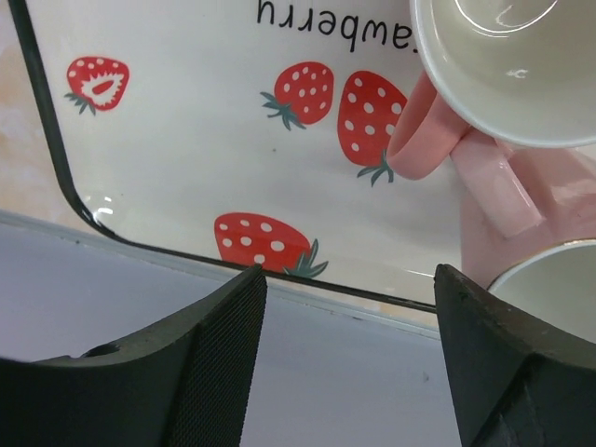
Input: For alignment with the pink cup at [586, 291], is a rightward move of the end effector required? Return JSON.
Output: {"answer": true}
Input: Along the approach direction, how far is the strawberry-print tray at [221, 104] past the fingertips? I need it in centimetres. Return JSON.
Output: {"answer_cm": 11.8}
Input: How far across, left or right, is the strawberry-print tray at [221, 104] from the jaws? I need it in centimetres. Return JSON. Count left as positive.
Output: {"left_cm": 7.4}
Input: How far into the scene is the pink cup at [586, 291], counting from the camera? I need it in centimetres. Return JSON.
Output: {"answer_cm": 14.9}
